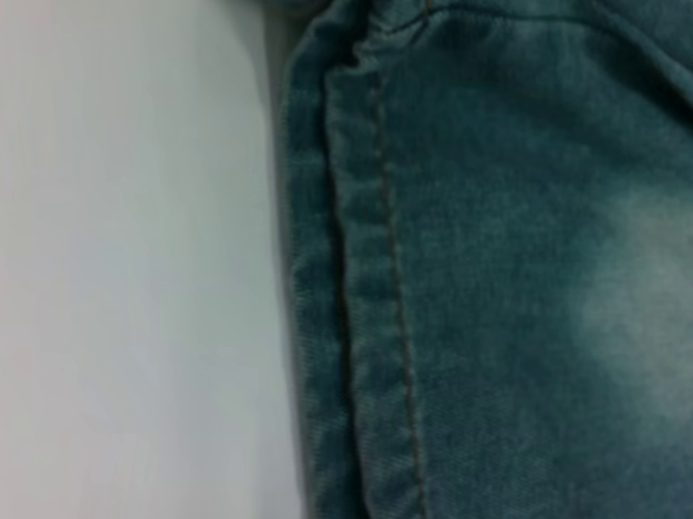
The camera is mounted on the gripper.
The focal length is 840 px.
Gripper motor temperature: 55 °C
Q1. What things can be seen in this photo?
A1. A faded blue denim garment with stitched seams and a plain whitish surface are in view.

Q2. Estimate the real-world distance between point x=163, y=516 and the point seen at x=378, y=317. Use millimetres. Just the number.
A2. 64

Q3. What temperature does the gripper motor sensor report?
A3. The gripper motor temperature is 55 °C.

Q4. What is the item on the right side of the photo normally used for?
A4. It is a piece of clothing, normally used for wearing on the body.

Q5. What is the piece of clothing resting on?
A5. The denim garment is lying on a smooth, pale surface.

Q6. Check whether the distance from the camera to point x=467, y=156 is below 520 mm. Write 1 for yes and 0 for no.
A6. 1

